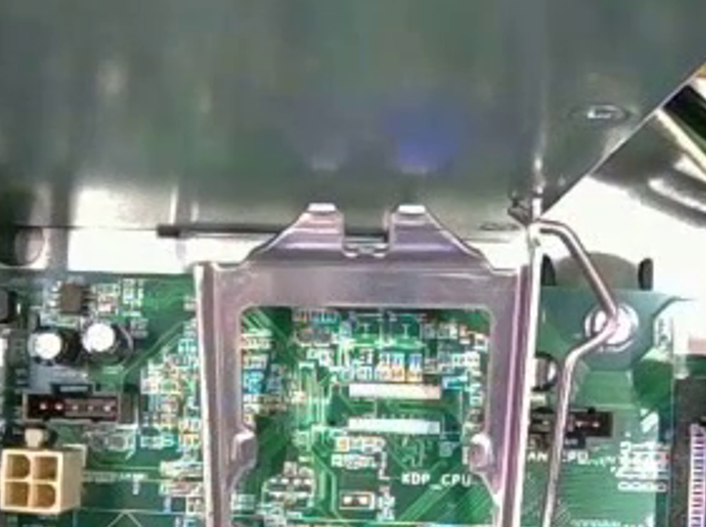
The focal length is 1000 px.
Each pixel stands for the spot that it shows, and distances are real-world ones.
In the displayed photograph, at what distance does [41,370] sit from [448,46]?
0.343 feet

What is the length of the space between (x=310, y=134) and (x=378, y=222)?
0.046 meters

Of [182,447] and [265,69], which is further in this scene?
[182,447]

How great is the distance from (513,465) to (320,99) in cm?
7.0

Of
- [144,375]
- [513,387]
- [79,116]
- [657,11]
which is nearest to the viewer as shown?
[657,11]

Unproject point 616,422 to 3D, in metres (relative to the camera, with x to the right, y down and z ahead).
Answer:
(0.043, 0.026, 0.164)

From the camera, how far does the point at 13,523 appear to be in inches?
6.28

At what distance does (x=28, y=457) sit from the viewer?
0.151m

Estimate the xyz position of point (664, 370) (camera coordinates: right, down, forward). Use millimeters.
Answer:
(51, 18, 165)

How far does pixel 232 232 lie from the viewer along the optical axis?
171 millimetres

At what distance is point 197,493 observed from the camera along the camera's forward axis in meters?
0.161

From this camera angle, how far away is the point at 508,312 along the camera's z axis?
5.59 inches

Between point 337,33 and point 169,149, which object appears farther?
point 169,149

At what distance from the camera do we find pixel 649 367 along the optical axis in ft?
0.542

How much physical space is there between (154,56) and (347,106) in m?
0.021

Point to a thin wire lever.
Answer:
(553,483)

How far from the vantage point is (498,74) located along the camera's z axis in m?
0.091

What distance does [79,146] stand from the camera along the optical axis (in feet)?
0.392
